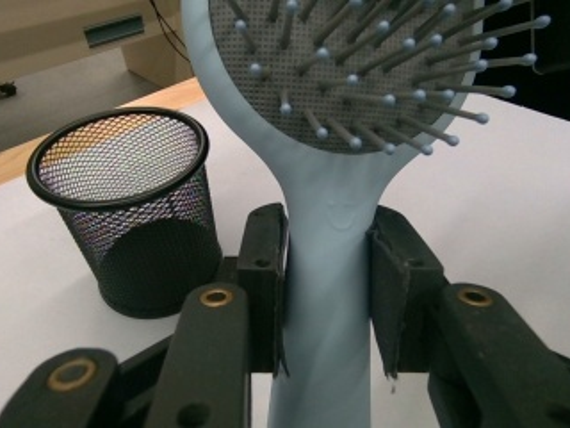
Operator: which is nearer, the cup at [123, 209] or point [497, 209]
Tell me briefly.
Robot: The cup at [123, 209], it seems.
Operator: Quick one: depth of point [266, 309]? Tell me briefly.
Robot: About 7.6 centimeters from the camera.
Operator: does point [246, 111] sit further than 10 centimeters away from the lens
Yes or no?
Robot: no
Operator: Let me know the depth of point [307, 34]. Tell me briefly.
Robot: 7.2 centimeters or so.
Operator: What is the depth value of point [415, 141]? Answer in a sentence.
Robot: It's about 7.7 centimeters away.
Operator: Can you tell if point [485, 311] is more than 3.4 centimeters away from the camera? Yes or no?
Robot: yes
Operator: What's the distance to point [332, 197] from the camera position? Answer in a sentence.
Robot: Point [332, 197] sits about 8.4 centimeters away.
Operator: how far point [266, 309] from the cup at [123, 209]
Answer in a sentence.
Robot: I get 12.0 centimeters.
